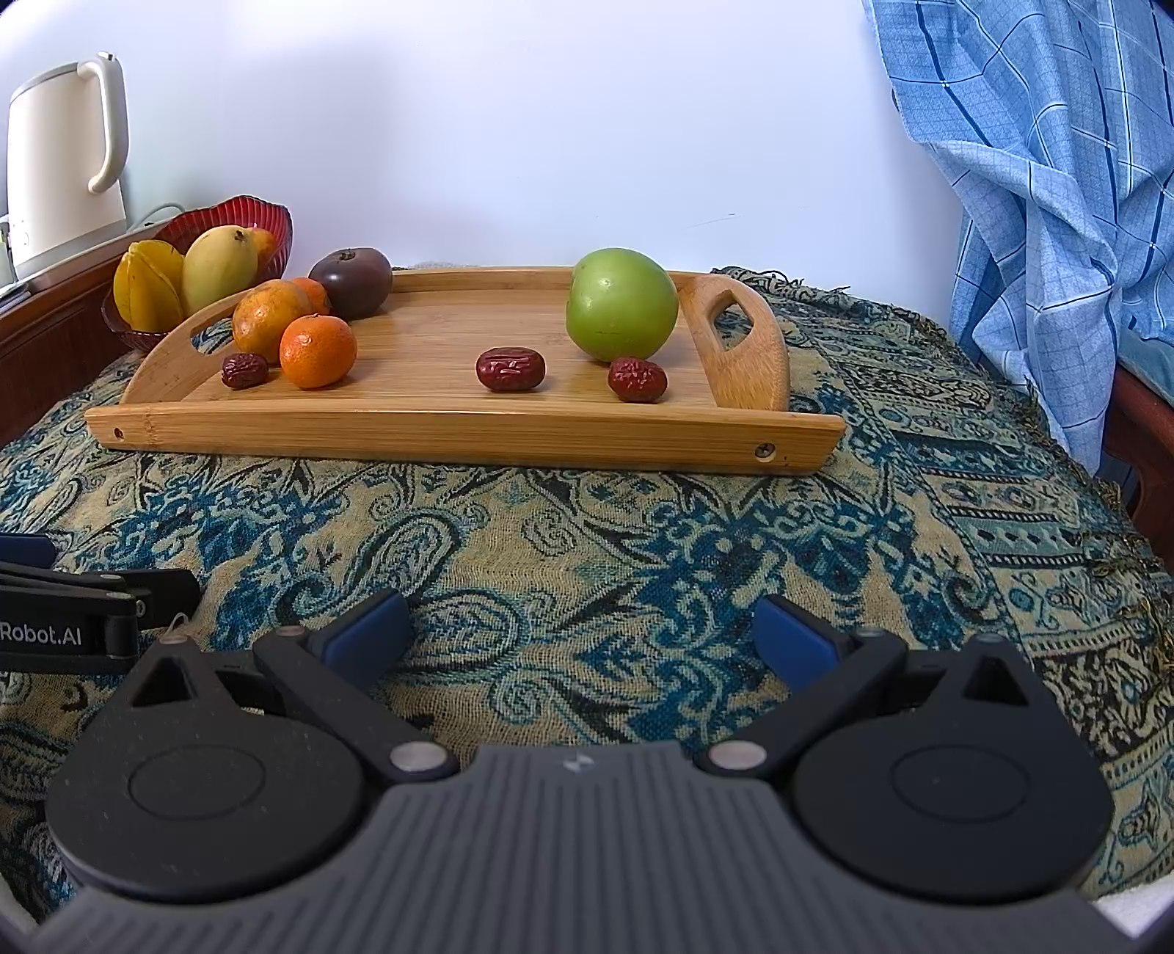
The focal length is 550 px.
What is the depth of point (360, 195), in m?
0.576
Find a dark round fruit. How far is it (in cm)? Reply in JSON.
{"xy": [356, 276], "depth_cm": 34.6}
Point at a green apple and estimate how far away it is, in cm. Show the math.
Pixel: (621, 306)
Edges: (569, 295), (675, 317)
Span in the image = √((675 − 569)² + (317 − 295)²) = 108 px
Physical span ≈ 5.3 cm
Distance = focal length × physical span / span in the image = 550 × 5.3 / 108 = 27.0 cm
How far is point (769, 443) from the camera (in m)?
0.200
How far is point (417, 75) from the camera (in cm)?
49.2
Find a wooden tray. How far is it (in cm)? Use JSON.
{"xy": [271, 419], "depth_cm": 20.5}
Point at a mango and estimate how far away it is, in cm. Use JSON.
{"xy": [221, 260], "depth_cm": 36.8}
